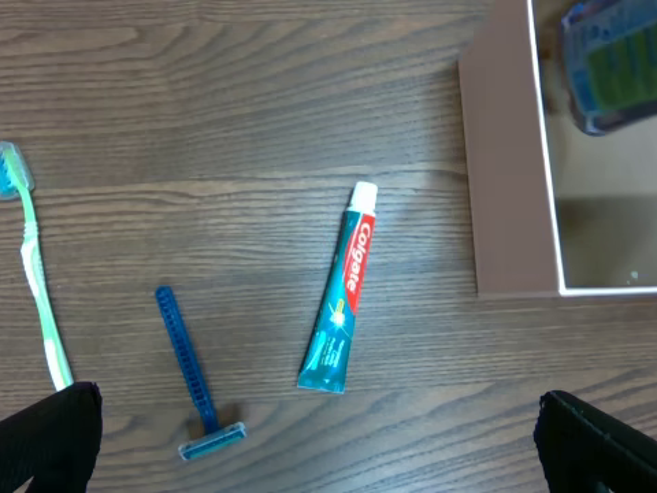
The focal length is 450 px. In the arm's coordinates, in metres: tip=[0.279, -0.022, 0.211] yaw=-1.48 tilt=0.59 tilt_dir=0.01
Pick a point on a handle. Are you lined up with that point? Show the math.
Handle: at (166, 301)
Where the gripper would land: (301, 338)
Offset right in the picture ≈ -0.092 m
Offset up in the picture ≈ 0.023 m
Picture right, in the arm's axes = (cos(yaw), sin(yaw)) = (cos(-1.48), sin(-1.48)) = (0.091, -0.996)
Picture up, in the arm's axes = (-sin(yaw), cos(yaw)) = (0.996, 0.091)
Move = offset right × picture right + offset up × picture up = -0.092 × (0.091, -0.996) + 0.023 × (0.996, 0.091) = (0.015, 0.094) m
New position = tip + move = (0.279, -0.022) + (0.015, 0.094) = (0.294, 0.072) m
Distance to move = √(0.015² + 0.094²) = 0.095 m
Lined up (within 0.02 m)? 0.095 ≥ 0.02, so no
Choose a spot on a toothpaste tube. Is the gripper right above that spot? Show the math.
Toothpaste tube: at (325, 364)
Where the gripper would land: (301, 338)
Offset right in the picture ≈ 0.017 m
Offset up in the picture ≈ -0.017 m
Picture right, in the arm's axes = (cos(yaw), sin(yaw)) = (cos(-1.48), sin(-1.48)) = (0.091, -0.996)
Picture up, in the arm's axes = (-sin(yaw), cos(yaw)) = (0.996, 0.091)
Move = offset right × picture right + offset up × picture up = 0.017 × (0.091, -0.996) + (-0.017) × (0.996, 0.091) = (-0.015, -0.018) m
New position = tip + move = (0.279, -0.022) + (-0.015, -0.018) = (0.264, -0.040) m
Distance to move = √((-0.015)² + (-0.018)²) = 0.023 m
Lined up (within 0.02 m)? 0.023 ≥ 0.02, so no
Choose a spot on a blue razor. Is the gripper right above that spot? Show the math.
Blue razor: at (221, 437)
Where the gripper would land: (301, 338)
Offset right in the picture ≈ -0.050 m
Offset up in the picture ≈ -0.063 m
Picture right, in the arm's axes = (cos(yaw), sin(yaw)) = (cos(-1.48), sin(-1.48)) = (0.091, -0.996)
Picture up, in the arm's axes = (-sin(yaw), cos(yaw)) = (0.996, 0.091)
Move = offset right × picture right + offset up × picture up = -0.050 × (0.091, -0.996) + (-0.063) × (0.996, 0.091) = (-0.067, 0.044) m
New position = tip + move = (0.279, -0.022) + (-0.067, 0.044) = (0.212, 0.022) m
Distance to move = √((-0.067)² + 0.044²) = 0.080 m
Lined up (within 0.02 m)? 0.080 ≥ 0.02, so no
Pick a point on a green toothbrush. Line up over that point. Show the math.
Green toothbrush: at (8, 177)
Where the gripper would land: (301, 338)
Offset right in the picture ≈ -0.203 m
Offset up in the picture ≈ 0.107 m
Picture right, in the arm's axes = (cos(yaw), sin(yaw)) = (cos(-1.48), sin(-1.48)) = (0.091, -0.996)
Picture up, in the arm's axes = (-sin(yaw), cos(yaw)) = (0.996, 0.091)
Move = offset right × picture right + offset up × picture up = -0.203 × (0.091, -0.996) + 0.107 × (0.996, 0.091) = (0.088, 0.212) m
New position = tip + move = (0.279, -0.022) + (0.088, 0.212) = (0.367, 0.190) m
Distance to move = √(0.088² + 0.212²) = 0.230 m
Lined up already (within 0.02 m)? 0.230 ≥ 0.02, so no
